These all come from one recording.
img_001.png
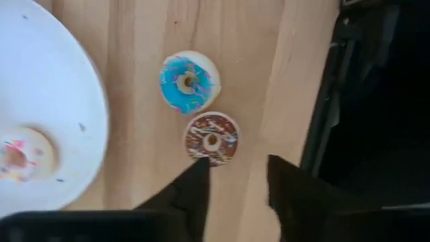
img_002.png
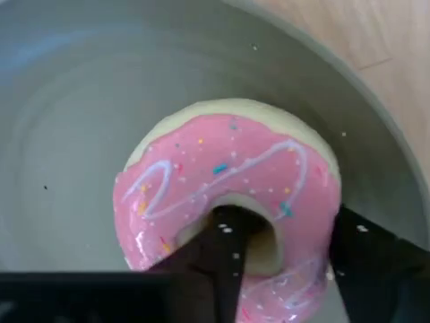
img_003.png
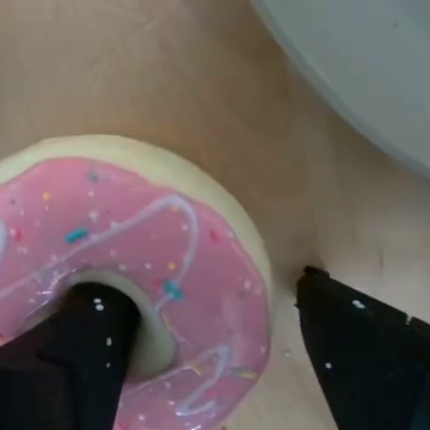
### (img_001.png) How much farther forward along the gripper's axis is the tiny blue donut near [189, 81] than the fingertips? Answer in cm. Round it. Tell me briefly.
Roughly 8 centimetres ahead of the tips.

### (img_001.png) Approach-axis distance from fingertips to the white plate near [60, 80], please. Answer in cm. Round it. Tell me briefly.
9 centimetres from the fingertips.

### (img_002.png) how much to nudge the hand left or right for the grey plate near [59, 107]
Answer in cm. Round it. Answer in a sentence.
I'd say 9 centimetres left.

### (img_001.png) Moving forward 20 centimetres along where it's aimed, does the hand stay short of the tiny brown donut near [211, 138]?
no

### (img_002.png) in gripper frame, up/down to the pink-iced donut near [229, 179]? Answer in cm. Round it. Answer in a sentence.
It's 2 centimetres up.

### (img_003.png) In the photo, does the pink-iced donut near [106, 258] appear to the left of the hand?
yes

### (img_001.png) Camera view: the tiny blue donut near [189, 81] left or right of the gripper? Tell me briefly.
Going by the photo, left.

